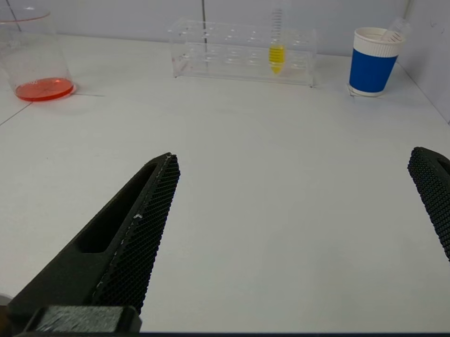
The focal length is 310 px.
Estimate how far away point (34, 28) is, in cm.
37.5
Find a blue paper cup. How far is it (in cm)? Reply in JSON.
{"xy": [375, 52], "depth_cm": 44.9}
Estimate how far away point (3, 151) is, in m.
0.331
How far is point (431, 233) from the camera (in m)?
0.278
